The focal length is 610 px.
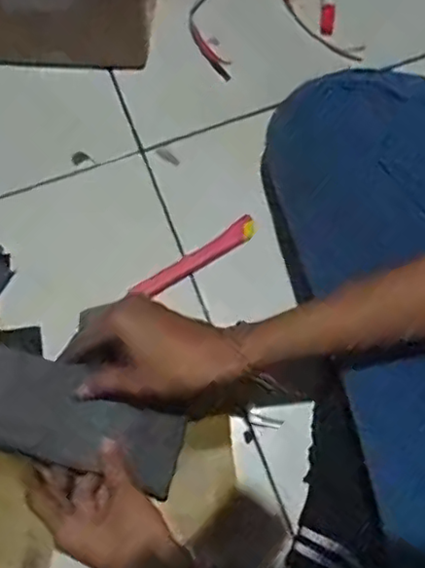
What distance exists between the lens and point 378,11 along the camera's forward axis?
891 millimetres

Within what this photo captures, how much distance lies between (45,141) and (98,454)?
0.500m

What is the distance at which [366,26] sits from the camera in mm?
923

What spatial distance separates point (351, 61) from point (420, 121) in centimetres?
18.9

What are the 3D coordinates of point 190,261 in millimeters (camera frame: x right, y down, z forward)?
(-21, -20, 556)

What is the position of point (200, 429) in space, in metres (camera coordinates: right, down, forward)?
(-0.010, 0.122, 0.512)

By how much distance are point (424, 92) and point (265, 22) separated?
0.224m

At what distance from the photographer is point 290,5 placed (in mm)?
636

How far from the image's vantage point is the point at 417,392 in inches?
16.58

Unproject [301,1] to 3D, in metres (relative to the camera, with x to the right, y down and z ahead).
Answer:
(0.090, -0.286, 0.635)

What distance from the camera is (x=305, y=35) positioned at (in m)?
0.638

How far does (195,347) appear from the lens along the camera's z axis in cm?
41.7

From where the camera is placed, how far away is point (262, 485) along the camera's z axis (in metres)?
0.506

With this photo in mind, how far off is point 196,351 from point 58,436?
0.129 metres

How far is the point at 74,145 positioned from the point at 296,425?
48.9 cm

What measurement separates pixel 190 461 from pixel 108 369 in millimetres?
125

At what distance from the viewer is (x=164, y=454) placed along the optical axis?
475 mm

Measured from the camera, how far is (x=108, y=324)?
0.439m
